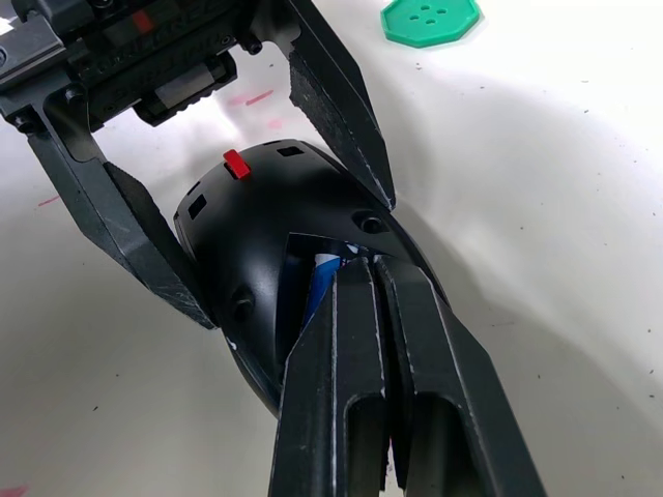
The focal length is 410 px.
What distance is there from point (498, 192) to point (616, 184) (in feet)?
0.124

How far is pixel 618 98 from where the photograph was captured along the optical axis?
14.9 centimetres

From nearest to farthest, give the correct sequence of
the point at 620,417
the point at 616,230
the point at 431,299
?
1. the point at 431,299
2. the point at 620,417
3. the point at 616,230

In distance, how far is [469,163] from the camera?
147 mm

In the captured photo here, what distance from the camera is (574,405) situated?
10.0cm

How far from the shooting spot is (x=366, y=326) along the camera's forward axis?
0.215 feet

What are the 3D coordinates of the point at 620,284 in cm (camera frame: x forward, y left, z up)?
(11.3, -8.5, -1.1)

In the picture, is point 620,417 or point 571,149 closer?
point 620,417

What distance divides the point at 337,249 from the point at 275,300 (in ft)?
0.069

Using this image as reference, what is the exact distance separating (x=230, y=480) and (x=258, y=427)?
0.015 m

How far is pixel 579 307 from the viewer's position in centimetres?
11.2

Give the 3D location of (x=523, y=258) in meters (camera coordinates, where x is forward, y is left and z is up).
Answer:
(0.124, -0.062, -0.004)

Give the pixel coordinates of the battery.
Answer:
(322, 282)

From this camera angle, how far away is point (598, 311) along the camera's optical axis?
0.363 feet

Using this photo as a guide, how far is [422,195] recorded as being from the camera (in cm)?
14.4

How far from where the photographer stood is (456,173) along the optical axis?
5.74 inches

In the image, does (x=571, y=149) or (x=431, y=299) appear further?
(x=571, y=149)
